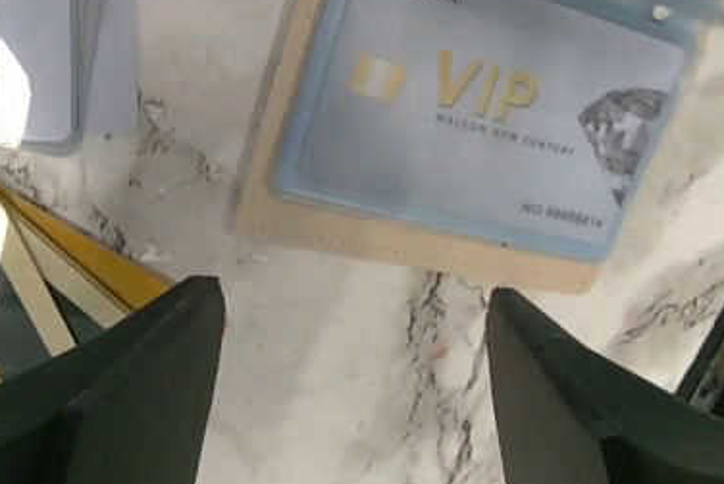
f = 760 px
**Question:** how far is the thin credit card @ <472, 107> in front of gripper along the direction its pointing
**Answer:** 2 in

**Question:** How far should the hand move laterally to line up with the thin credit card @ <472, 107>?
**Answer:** 1 in right

